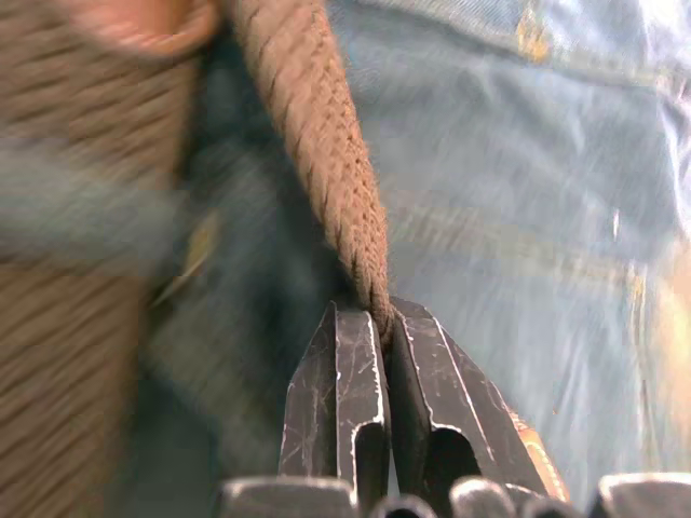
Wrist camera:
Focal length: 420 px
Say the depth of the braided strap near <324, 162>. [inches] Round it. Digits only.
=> 3
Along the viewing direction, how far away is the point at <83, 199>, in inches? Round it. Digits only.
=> 3
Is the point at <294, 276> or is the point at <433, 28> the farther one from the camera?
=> point at <433, 28>
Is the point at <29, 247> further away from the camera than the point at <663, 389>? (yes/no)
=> no
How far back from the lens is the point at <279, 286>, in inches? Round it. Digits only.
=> 4
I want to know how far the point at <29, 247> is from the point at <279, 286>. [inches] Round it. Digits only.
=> 2
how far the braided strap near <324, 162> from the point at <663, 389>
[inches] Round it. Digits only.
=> 7
